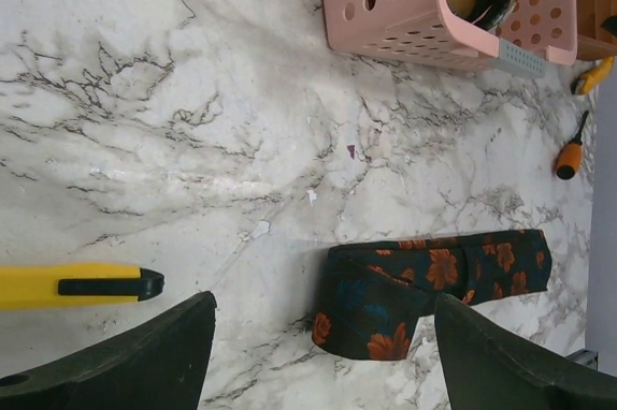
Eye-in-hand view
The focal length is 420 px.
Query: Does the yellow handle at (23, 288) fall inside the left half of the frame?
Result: yes
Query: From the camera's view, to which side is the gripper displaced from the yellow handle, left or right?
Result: right
